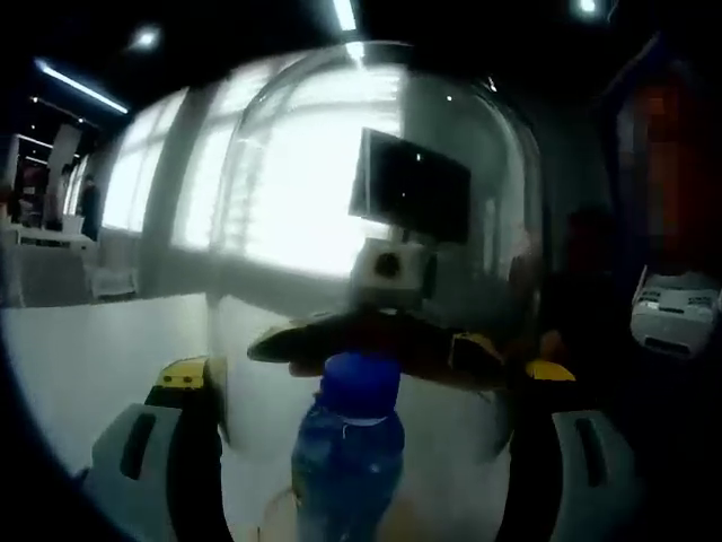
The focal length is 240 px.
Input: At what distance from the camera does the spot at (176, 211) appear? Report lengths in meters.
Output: 1.55 m
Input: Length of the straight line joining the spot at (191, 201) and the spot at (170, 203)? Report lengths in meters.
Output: 0.33 m
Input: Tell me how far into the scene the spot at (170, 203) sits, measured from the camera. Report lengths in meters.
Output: 1.56 m
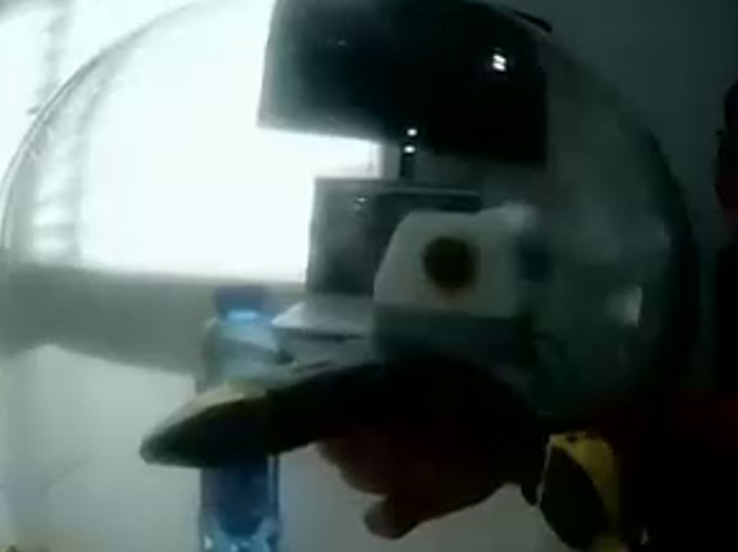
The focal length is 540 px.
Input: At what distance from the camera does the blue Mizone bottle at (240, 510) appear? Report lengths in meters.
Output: 0.37 m
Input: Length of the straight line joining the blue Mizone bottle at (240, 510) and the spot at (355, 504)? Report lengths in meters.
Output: 0.17 m
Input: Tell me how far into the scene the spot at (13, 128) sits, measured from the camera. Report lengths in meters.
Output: 1.60 m
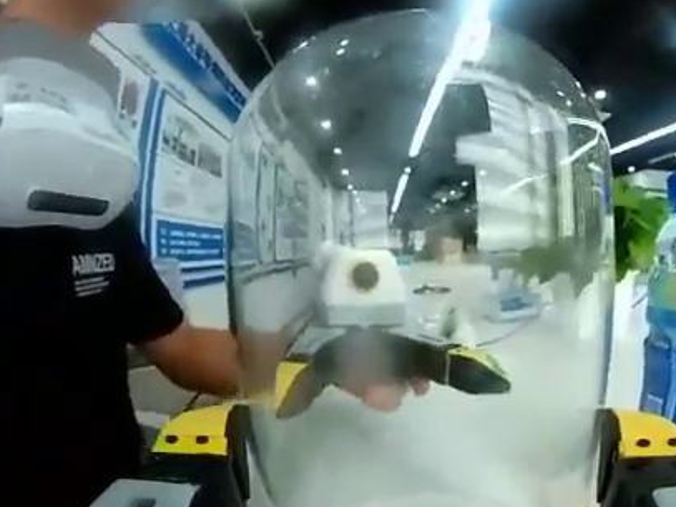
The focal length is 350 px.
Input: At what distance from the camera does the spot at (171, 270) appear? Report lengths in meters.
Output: 1.52 m
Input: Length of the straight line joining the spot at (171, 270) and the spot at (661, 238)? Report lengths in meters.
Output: 1.69 m
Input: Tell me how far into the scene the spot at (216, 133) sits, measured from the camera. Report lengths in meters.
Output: 2.64 m
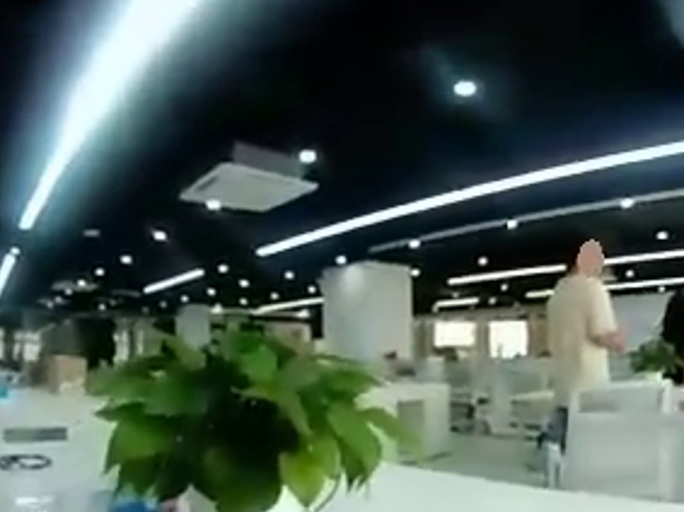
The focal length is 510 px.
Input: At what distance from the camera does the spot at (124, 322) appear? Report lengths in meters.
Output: 5.08 m
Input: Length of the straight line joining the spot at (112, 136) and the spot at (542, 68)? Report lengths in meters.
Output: 2.99 m
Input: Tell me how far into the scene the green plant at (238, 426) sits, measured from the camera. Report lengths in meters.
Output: 0.51 m
